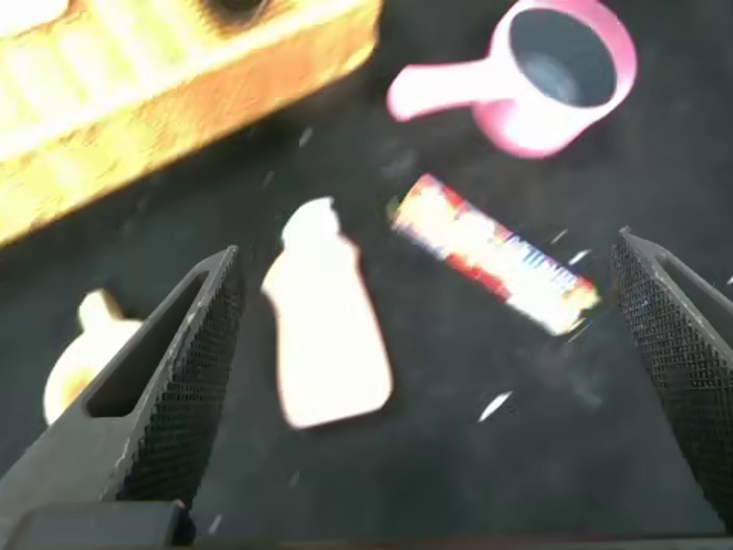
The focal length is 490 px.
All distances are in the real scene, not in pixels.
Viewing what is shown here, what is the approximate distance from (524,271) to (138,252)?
220 mm

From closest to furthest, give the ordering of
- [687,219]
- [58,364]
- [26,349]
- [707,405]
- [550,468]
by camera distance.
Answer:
[707,405] < [58,364] < [26,349] < [550,468] < [687,219]

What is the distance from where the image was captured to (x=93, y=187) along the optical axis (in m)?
0.27

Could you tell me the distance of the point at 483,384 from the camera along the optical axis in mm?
286

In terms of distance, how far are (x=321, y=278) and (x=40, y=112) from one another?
7.24 inches

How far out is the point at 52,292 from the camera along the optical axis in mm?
265

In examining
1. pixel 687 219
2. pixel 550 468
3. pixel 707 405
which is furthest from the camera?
pixel 687 219

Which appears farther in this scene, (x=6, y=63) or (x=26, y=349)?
(x=6, y=63)

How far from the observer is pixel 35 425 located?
24.6 cm

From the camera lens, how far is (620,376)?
0.30 metres

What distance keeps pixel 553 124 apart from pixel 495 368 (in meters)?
0.15

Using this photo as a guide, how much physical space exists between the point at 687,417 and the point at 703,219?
12.76 inches

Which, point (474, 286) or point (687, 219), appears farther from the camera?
point (687, 219)

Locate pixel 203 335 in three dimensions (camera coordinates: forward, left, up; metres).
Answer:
(0.095, 0.031, -0.011)

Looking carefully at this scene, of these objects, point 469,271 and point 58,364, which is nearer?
point 58,364

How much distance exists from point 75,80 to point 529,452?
337 mm

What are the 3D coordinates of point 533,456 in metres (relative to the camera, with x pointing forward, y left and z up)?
(0.277, -0.096, -0.103)

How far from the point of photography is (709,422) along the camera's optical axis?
0.267ft

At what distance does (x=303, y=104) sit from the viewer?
1.046 feet

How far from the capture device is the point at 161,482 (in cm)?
7.8

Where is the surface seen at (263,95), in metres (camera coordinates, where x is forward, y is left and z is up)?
(0.292, 0.060, 0.106)

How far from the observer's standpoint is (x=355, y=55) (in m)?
0.32

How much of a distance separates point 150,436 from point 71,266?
23.4cm
